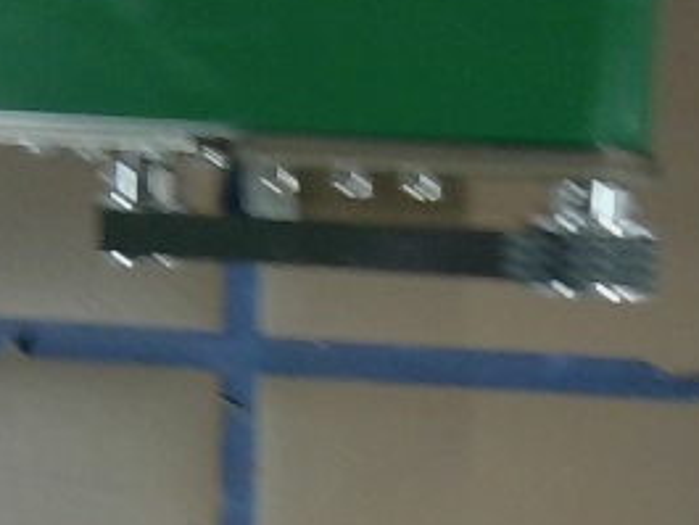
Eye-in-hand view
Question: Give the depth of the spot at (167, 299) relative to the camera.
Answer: The camera is separated from the spot at (167, 299) by 32.3 centimetres.

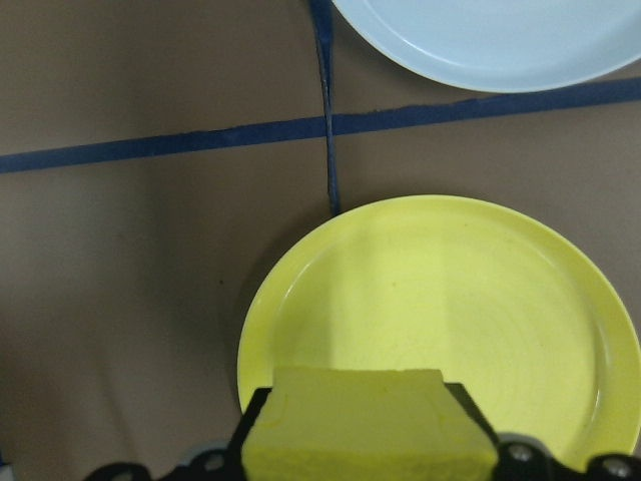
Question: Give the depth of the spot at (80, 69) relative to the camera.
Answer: The camera is separated from the spot at (80, 69) by 25.0 centimetres.

